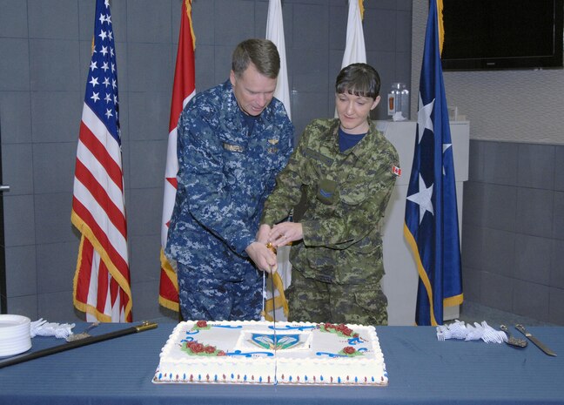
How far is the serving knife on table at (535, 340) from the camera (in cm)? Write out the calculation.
Endpoints: (516, 324), (554, 357)
Real size ≈ 14.6 cm
Apparent size = √((554 - 516)² + (357 - 324)²) = 50 px
Focal length ≈ 680 px
Distance from the camera = focal length × real size / apparent size = 680 × 14.6 / 50 = 198.6 cm
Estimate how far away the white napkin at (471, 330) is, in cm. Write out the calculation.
Endpoints: (436, 330), (506, 333)
Real size ≈ 20.5 cm
Apparent size = √((506 - 436)² + (333 - 330)²) = 70 px
Distance from the camera = focal length × real size / apparent size = 680 × 20.5 / 70 = 199.1 cm
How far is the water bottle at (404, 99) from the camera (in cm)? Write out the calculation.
Endpoints: (404, 83), (405, 118)
Real size ≈ 24.8 cm
Apparent size = √((405 - 404)² + (118 - 83)²) = 35 px
Distance from the camera = focal length × real size / apparent size = 680 × 24.8 / 35 = 481.8 cm
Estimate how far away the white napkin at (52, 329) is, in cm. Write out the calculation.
Endpoints: (29, 326), (74, 328)
Real size ≈ 13.0 cm
Apparent size = √((74 - 29)² + (328 - 326)²) = 45 px
Distance from the camera = focal length × real size / apparent size = 680 × 13.0 / 45 = 196.4 cm
